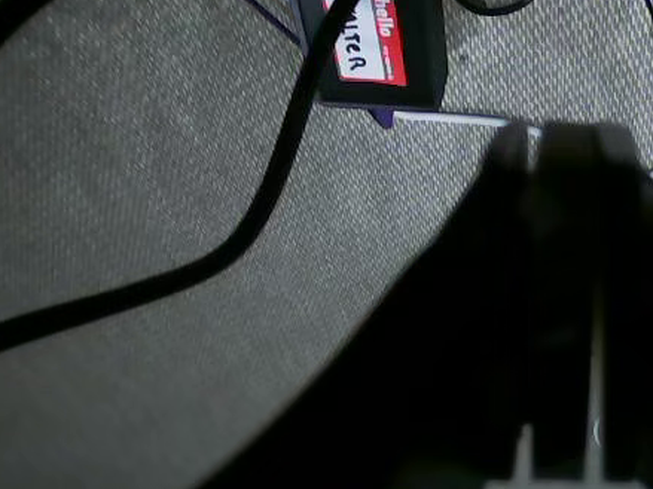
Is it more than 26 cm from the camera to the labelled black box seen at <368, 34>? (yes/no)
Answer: yes
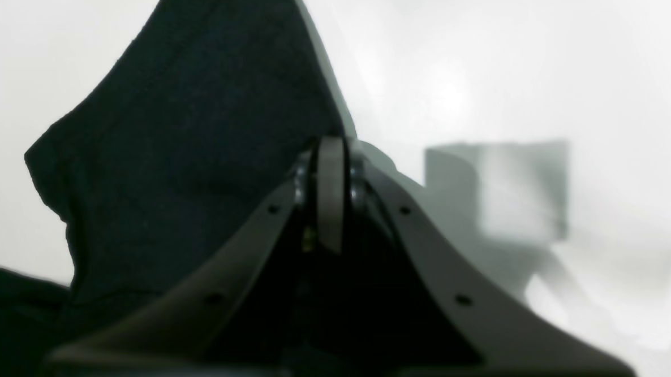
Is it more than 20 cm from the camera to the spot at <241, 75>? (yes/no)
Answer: no
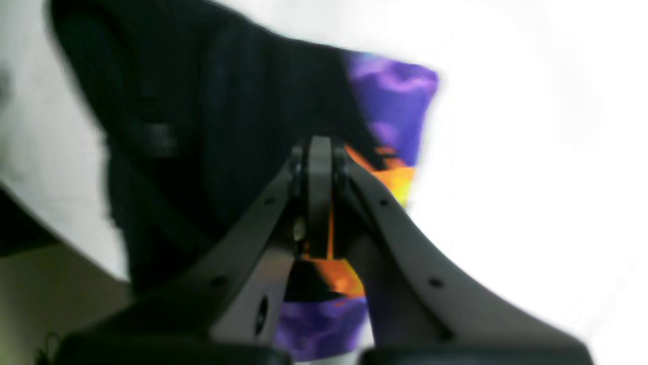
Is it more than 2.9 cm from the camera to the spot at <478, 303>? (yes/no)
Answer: yes
